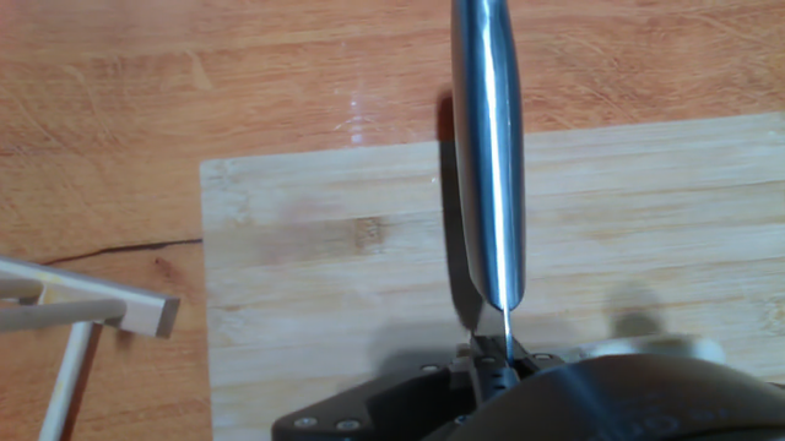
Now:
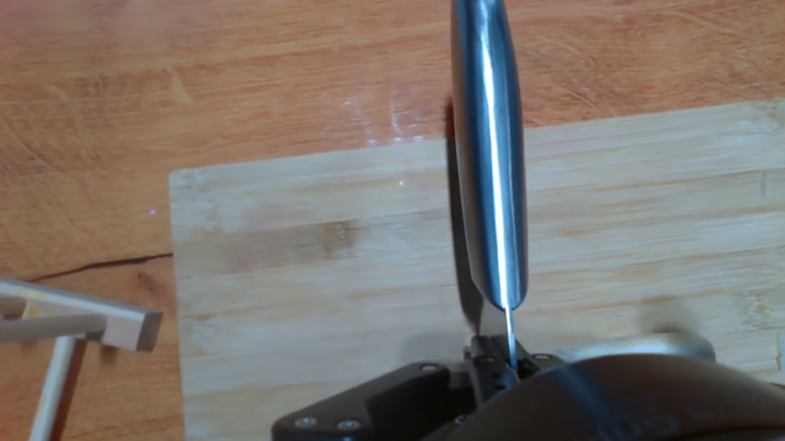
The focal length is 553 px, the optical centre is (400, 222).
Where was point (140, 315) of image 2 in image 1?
[160, 301]
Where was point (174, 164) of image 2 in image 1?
[194, 150]
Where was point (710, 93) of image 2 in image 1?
[728, 98]
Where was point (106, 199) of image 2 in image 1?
[123, 183]
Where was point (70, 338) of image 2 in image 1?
[87, 323]
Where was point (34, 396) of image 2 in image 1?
[48, 380]
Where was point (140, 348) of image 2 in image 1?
[159, 334]
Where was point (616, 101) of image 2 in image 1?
[637, 102]
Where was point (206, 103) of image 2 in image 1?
[227, 89]
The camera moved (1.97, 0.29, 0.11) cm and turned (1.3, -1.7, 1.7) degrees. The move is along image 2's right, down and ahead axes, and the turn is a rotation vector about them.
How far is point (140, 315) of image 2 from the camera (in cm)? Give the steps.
Match in image 1: (160, 301)
Lens distortion: small
With the camera's turn undone = (160, 301) rotated by (-1.3, 1.7, -1.7) degrees = (181, 320)
Shift in x = 181 − 140 = 41 px
Pixels from centre = 181 − 400 = -219 px
Depth = (focal length × move right − pixels from centre × move ahead) / shift = (553 × 1.97 − (-219) × 0.11) / 41 = (1089.41 − (-24.09)) / 41 = 1113.5 / 41 = 27.2 cm
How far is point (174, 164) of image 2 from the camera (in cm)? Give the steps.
Match in image 1: (194, 150)
Lens distortion: small
With the camera's turn undone = (194, 150) rotated by (-1.3, 1.7, -1.7) degrees = (211, 169)
Shift in x = 211 − 174 = 37 px
Pixels from centre = 211 − 400 = -189 px
Depth = (focal length × move right − pixels from centre × move ahead) / shift = (553 × 1.97 − (-189) × 0.11) / 37 = (1089.41 − (-20.79)) / 37 = 1110.2 / 37 = 30.0 cm
